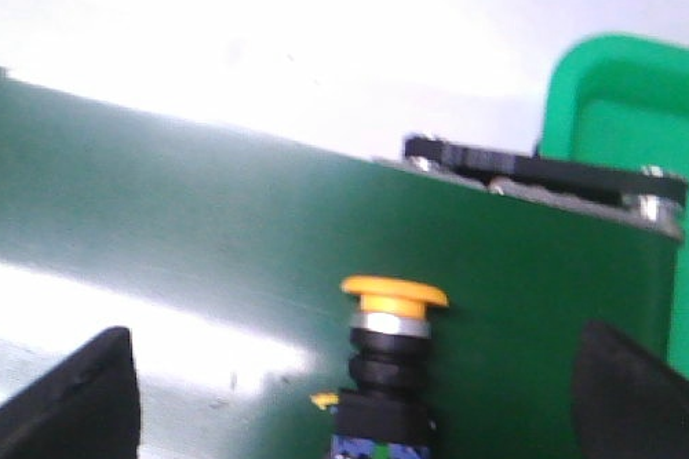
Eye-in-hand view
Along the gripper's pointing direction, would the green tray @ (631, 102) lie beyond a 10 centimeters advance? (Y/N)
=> Y
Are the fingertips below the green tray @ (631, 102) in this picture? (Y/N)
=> Y.
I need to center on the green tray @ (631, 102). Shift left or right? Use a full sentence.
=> Measured against the claw, the green tray @ (631, 102) lies right.
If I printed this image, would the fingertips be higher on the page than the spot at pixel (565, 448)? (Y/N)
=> Y.
